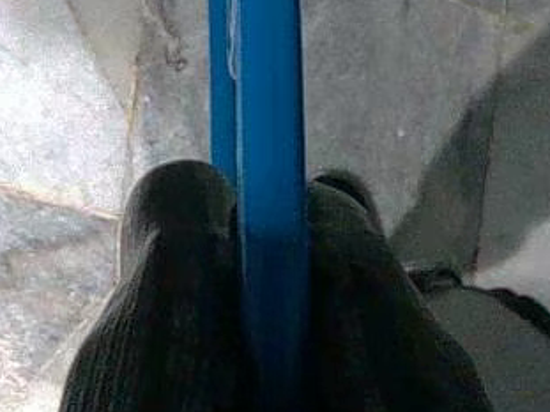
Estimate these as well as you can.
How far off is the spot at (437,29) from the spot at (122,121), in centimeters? about 28.0 cm
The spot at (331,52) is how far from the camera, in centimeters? about 61.6 cm
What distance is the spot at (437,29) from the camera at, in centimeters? about 61.9 cm
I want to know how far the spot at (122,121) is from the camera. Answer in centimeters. about 61.3 cm
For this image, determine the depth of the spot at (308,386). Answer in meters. about 0.065 m
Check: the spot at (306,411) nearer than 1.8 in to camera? no
